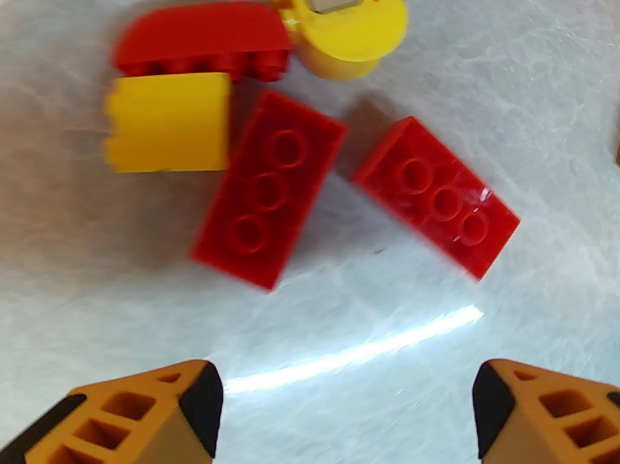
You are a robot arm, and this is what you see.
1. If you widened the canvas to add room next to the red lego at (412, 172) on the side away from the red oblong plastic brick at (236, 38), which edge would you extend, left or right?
right
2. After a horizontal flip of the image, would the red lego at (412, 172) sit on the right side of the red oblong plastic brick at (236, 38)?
no
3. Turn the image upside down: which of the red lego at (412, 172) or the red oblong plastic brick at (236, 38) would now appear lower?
the red oblong plastic brick
